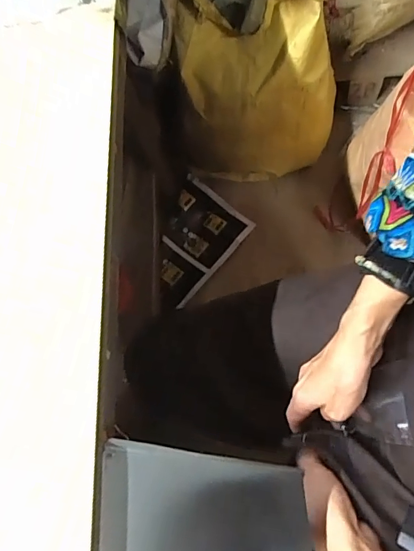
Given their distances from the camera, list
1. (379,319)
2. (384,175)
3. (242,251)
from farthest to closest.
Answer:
(242,251)
(384,175)
(379,319)

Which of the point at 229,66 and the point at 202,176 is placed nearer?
the point at 229,66

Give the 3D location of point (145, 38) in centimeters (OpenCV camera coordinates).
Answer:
(-10.6, -42.4, 73.3)

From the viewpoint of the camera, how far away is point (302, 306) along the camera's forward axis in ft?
1.56

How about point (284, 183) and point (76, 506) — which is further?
point (284, 183)

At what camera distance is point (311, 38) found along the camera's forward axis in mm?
730

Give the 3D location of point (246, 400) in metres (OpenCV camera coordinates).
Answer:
(0.047, 0.132, 0.483)

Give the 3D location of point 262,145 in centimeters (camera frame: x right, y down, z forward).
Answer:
(12.9, -29.6, 92.7)

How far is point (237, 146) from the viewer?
36.32 inches

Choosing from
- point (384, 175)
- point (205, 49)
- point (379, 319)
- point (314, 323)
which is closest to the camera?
point (379, 319)

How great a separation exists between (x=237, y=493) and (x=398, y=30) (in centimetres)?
111.4

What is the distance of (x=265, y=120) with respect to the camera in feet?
2.85

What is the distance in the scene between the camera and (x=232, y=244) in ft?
3.39

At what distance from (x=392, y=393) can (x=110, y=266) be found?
275 mm

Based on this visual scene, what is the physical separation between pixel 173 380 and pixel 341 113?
2.927ft

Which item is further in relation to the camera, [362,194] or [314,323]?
[362,194]

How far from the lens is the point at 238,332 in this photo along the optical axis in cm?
51.4

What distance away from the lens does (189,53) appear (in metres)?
0.80

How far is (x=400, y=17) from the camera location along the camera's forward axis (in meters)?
0.90

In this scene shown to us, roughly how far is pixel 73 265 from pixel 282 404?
26.8 centimetres

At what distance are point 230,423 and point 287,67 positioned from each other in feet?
2.09

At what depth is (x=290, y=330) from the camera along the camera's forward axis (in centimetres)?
47.2

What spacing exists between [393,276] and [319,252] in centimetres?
73.5
